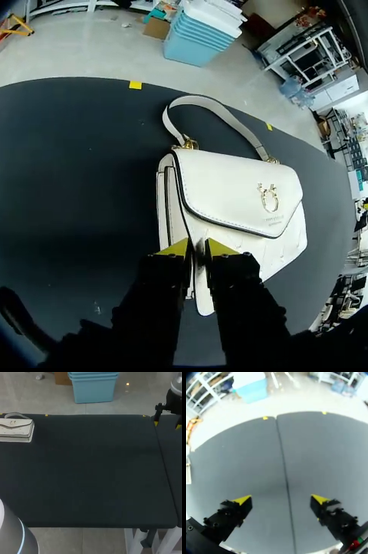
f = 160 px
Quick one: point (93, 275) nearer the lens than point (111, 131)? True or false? true
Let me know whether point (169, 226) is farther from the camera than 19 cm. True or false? false
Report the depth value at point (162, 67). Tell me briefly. Around 118.3 cm.
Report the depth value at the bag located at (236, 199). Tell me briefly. The camera is 13.2 cm from the bag located at (236, 199).
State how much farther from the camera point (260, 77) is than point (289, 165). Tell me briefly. 182.1 cm, approximately.
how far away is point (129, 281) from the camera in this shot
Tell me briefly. That's 13.4 cm.
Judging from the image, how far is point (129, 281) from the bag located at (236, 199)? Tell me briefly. It comes to 13.0 cm.
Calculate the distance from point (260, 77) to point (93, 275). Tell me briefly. Estimated: 311.3 cm.
